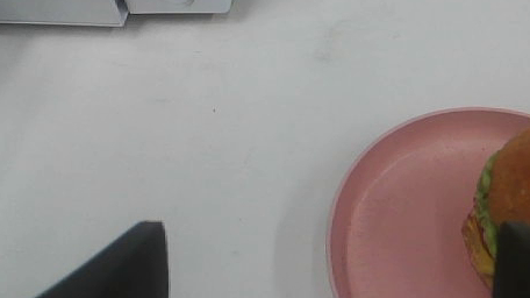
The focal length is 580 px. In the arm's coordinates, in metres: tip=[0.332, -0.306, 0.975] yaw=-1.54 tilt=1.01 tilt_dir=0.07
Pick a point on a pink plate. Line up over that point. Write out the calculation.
Pink plate: pixel (408, 250)
Spot straight below the gripper: below the picture
Gap right in the picture ≈ 0.041 m
Gap up in the picture ≈ 0.106 m
Picture right, in the arm's axes = (cos(yaw), sin(yaw)) = (cos(-1.54), sin(-1.54)) = (0.031, -1.000)
Picture up, in the arm's axes = (-sin(yaw), cos(yaw)) = (1.000, 0.031)
Move = gap right × picture right + gap up × picture up = 0.041 × (0.031, -1.000) + 0.106 × (1.000, 0.031) = (0.107, -0.038) m
New position = tip + move = (0.332, -0.306) + (0.107, -0.038) = (0.439, -0.344) m
Distance to move = √(0.107² + (-0.038)²) = 0.114 m
Lined up to begin with (within 0.02 m)? 0.114 ≥ 0.02, so no
